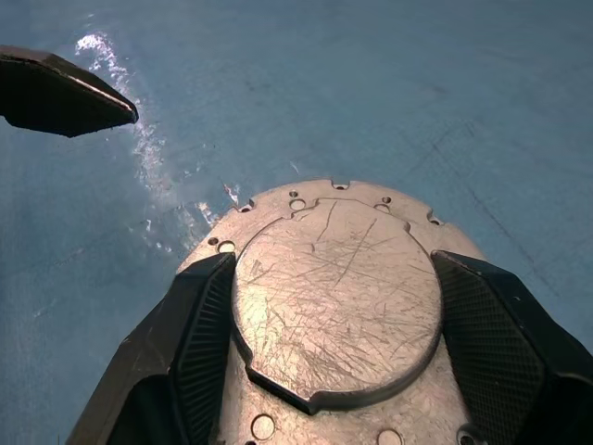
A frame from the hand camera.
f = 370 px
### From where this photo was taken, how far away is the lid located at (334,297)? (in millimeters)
The camera is 94 millimeters from the lid located at (334,297).

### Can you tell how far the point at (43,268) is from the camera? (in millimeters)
Looks like 154 millimeters.

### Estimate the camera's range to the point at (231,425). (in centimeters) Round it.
I'd say 8 centimeters.

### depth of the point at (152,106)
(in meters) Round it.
Somewhere near 0.22 meters.

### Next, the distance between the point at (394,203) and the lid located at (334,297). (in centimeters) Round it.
Roughly 5 centimeters in a straight line.

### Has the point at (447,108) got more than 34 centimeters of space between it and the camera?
No.

